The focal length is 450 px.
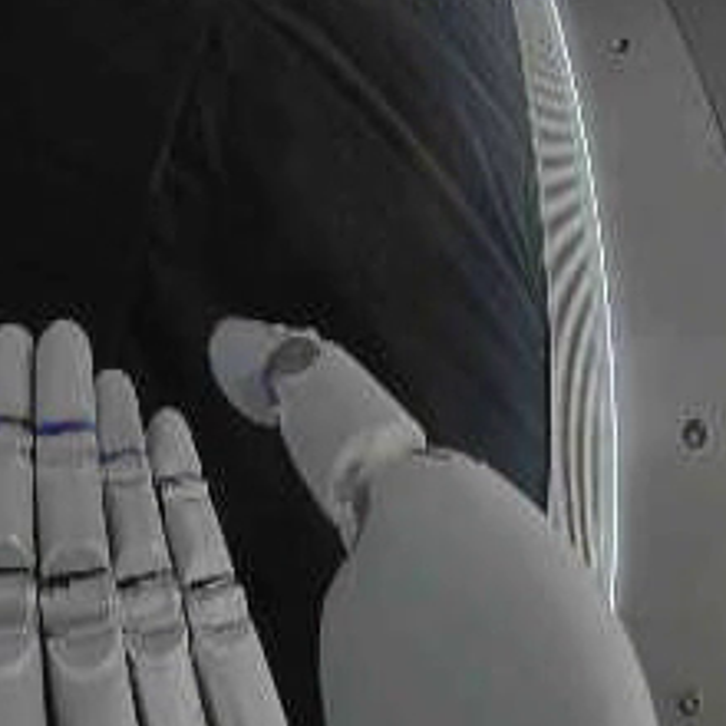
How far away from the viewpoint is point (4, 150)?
43.4cm

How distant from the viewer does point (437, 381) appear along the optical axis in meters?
0.943

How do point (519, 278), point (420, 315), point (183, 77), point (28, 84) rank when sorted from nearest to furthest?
point (28, 84)
point (183, 77)
point (420, 315)
point (519, 278)

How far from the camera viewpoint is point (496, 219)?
1.282 metres

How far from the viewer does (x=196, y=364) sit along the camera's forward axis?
571 millimetres

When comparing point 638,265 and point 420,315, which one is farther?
point 638,265

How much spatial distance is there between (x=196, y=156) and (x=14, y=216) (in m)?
0.272

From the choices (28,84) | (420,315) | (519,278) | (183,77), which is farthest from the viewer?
(519,278)

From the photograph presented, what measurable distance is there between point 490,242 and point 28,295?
3.579 ft

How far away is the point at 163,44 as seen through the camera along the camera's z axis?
2.041ft

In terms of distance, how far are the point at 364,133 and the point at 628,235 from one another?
3.800 feet

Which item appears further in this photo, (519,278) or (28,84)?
(519,278)

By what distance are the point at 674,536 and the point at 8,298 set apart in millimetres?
1708

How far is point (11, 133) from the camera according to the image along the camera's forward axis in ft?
1.452

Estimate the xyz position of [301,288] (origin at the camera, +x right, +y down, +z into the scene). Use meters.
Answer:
(-0.096, -0.097, 0.728)

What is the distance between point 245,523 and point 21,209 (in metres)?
0.441

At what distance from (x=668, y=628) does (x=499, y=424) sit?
2.783 ft

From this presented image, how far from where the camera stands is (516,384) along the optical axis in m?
1.202

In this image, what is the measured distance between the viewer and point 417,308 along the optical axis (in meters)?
0.937

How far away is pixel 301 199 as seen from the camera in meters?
0.764

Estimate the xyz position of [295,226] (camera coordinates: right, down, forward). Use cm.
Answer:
(-10.7, -18.4, 74.1)

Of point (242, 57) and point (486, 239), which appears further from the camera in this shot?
point (486, 239)

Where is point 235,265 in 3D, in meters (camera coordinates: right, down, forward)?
(-0.182, -0.119, 0.646)
